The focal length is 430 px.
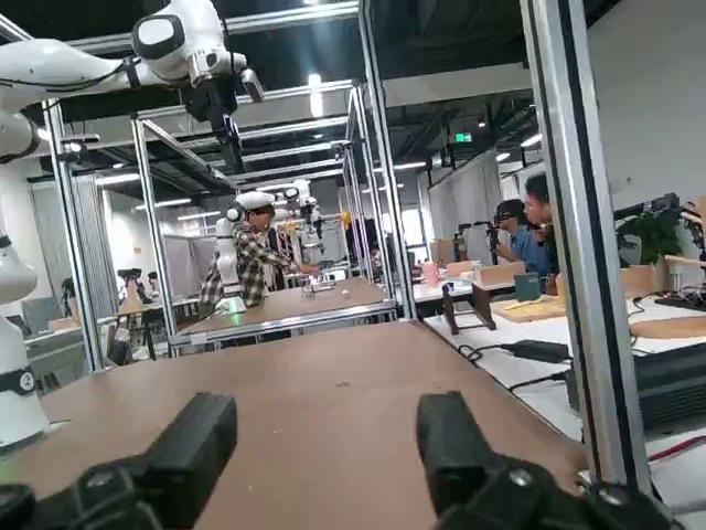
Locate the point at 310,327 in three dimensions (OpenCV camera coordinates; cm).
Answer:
(-25.4, 31.9, 236.2)

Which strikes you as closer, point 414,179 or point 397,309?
point 397,309

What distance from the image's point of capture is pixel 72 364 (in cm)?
427.5

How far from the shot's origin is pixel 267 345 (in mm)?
1566

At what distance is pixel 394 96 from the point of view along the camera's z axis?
537.6cm

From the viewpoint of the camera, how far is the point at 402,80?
17.670 ft

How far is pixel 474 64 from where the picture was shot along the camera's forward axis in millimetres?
5381

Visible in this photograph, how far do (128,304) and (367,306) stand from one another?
164.66 inches

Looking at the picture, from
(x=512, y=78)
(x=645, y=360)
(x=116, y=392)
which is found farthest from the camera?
(x=512, y=78)

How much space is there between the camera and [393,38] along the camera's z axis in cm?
471.7

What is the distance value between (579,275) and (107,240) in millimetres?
6615

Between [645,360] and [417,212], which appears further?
[417,212]

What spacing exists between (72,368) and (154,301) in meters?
1.487

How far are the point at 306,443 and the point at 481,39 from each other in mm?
5504

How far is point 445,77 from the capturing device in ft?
17.755

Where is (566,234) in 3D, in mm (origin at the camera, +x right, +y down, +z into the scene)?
(200, -33, 405)

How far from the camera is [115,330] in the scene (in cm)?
467.8

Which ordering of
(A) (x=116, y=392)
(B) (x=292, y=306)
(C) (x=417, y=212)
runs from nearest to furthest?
(A) (x=116, y=392) → (B) (x=292, y=306) → (C) (x=417, y=212)

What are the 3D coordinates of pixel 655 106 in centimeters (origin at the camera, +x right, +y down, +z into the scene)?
(294.2, -160.2, 415.6)

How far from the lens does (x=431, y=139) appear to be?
6627 mm

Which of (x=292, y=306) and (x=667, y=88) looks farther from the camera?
(x=667, y=88)

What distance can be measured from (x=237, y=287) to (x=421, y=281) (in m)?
1.295

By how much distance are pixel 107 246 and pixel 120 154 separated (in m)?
1.337
